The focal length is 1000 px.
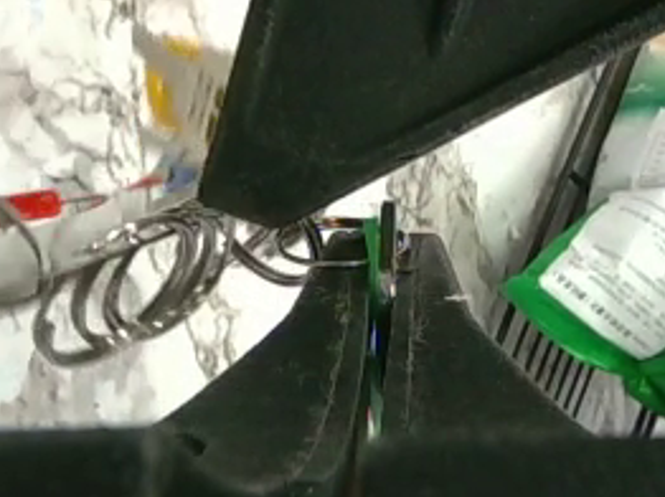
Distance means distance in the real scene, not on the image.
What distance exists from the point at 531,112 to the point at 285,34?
0.419m

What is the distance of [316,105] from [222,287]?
296 mm

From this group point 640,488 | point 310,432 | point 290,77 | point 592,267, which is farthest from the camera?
point 592,267

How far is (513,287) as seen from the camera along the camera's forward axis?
0.470 metres

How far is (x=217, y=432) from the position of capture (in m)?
0.080

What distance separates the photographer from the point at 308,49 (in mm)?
122

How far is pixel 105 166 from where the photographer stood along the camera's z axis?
0.370m

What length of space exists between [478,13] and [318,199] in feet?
0.103

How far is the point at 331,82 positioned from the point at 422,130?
0.50 inches

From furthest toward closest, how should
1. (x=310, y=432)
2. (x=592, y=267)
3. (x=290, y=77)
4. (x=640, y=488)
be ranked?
(x=592, y=267)
(x=290, y=77)
(x=310, y=432)
(x=640, y=488)

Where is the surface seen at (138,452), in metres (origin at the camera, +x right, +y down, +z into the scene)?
(-0.007, 0.007, 0.038)

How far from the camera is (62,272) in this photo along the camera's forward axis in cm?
36.8

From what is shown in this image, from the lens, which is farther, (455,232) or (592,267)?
(455,232)

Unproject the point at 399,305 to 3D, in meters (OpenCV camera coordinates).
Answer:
(0.008, 0.006, 0.113)

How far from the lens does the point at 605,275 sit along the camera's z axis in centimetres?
46.4

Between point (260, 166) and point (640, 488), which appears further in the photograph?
point (260, 166)

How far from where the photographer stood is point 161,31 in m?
0.371

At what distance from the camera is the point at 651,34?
112 mm

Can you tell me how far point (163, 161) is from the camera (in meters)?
0.385

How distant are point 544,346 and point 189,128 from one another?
0.257m

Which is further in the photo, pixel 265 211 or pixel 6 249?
pixel 6 249

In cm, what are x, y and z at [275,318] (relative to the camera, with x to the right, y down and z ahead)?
(-2.3, 2.9, 43.7)

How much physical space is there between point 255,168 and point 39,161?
24.3 cm
